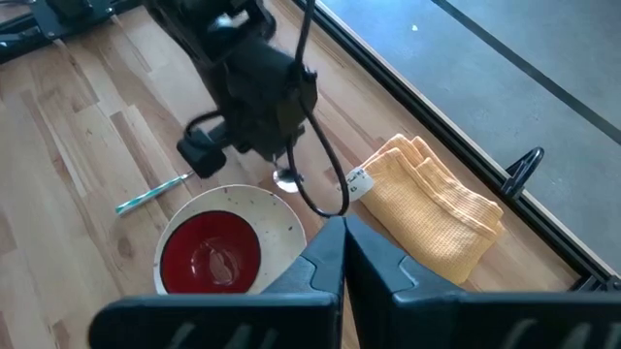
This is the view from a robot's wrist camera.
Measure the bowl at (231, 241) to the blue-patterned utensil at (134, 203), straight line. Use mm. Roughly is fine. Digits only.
173

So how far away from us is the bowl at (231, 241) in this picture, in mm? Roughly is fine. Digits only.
398

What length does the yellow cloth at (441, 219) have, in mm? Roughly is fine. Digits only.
186

